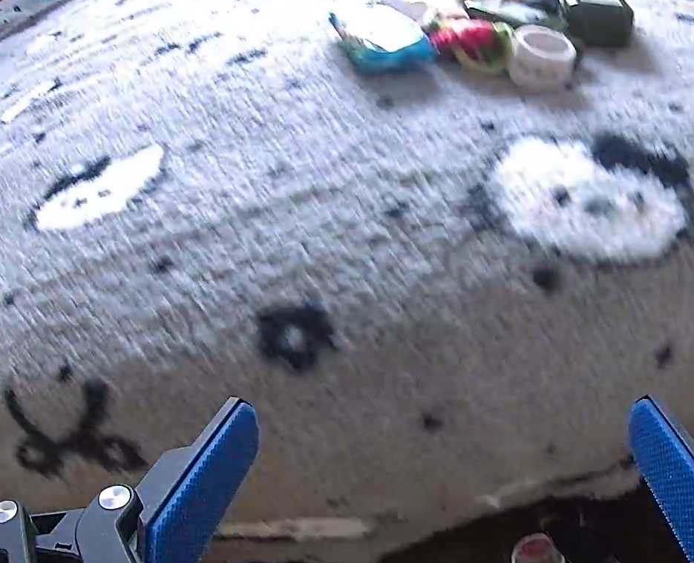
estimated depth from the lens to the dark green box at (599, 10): 9.1 in
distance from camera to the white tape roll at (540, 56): 7.9 in
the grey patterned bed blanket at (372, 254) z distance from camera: 6.7 in
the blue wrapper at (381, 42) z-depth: 9.5 in
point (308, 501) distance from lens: 7.4 in
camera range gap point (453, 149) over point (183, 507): 4.5 in
